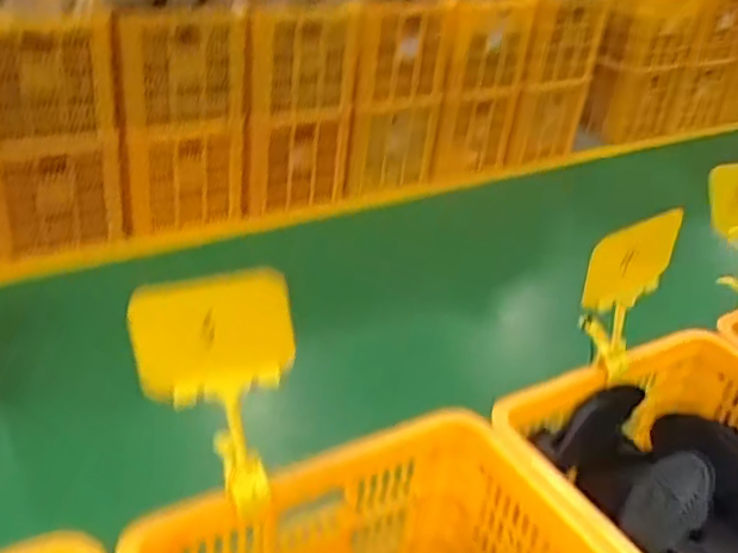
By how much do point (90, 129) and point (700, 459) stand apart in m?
2.075

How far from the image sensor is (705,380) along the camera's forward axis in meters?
1.081

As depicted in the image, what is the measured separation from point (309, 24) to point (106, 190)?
0.905 m

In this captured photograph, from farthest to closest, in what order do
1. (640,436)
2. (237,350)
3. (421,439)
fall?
(640,436) > (421,439) > (237,350)

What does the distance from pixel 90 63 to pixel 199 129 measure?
0.482 meters

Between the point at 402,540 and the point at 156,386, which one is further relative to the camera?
the point at 402,540

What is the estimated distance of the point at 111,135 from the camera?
96.58 inches

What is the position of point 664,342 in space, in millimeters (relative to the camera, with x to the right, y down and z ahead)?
(410, 92, 1041)

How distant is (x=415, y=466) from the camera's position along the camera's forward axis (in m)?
0.887

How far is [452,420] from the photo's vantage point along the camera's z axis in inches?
33.74

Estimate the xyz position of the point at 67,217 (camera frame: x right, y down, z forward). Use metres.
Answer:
(-1.027, -0.201, 2.559)

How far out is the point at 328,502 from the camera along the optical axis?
0.825m

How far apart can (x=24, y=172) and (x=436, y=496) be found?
6.470ft

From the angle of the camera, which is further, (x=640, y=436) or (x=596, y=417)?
(x=640, y=436)

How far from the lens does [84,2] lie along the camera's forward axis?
2332mm

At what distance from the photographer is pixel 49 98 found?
7.499 feet

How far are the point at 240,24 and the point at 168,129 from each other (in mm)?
455

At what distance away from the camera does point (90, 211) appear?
255.4 cm

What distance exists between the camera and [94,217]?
2.577 metres

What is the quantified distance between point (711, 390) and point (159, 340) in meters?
0.800

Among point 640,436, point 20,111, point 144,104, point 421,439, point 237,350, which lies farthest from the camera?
point 144,104

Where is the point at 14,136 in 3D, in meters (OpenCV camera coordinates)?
(-1.085, -0.429, 2.303)
